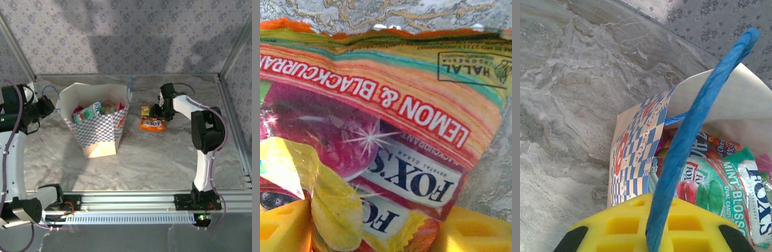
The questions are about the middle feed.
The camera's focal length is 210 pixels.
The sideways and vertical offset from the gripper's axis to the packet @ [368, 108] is 0.0 inches right and 2.1 inches up.
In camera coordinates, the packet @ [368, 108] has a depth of 2.3 inches.
